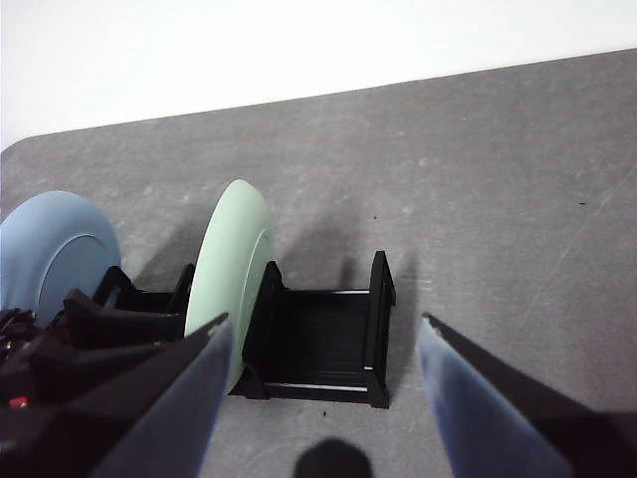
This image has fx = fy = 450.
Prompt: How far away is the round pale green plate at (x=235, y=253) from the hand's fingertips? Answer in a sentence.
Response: The separation between the fingertips and the round pale green plate at (x=235, y=253) measures 20 centimeters.

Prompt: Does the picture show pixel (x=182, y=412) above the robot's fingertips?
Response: No.

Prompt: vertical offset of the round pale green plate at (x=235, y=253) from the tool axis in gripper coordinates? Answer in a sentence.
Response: The gripper's vertical error to the round pale green plate at (x=235, y=253), expressed in its own frame, is 6 centimeters down.

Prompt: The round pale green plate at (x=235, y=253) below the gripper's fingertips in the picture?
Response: No.

